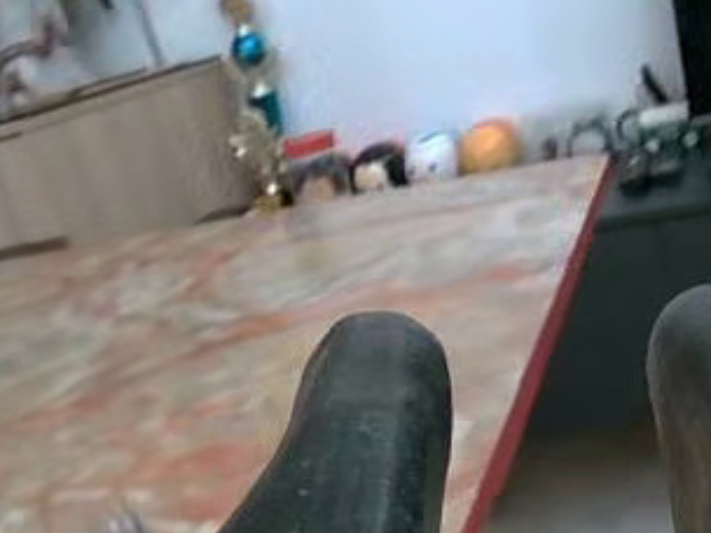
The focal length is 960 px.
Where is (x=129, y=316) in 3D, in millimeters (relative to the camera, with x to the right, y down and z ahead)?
(-195, 44, 857)

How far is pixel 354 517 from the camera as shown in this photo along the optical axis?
66 millimetres

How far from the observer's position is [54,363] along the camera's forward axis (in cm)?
78.4

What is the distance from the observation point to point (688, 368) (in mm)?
88

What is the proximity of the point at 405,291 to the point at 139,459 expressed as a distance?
9.71 inches

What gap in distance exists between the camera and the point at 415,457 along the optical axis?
7.8cm

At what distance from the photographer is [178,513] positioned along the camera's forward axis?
0.468 metres

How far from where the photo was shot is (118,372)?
27.97 inches

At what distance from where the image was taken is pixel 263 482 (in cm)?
7.6

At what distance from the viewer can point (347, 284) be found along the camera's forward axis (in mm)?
774

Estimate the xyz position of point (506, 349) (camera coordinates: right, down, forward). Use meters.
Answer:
(0.088, 0.048, 0.544)

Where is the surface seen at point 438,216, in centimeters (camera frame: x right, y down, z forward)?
(8.1, -4.9, 90.5)

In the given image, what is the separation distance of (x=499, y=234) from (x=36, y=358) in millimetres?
395

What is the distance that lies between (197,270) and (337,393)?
2.903 feet

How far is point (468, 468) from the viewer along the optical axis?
1.389ft
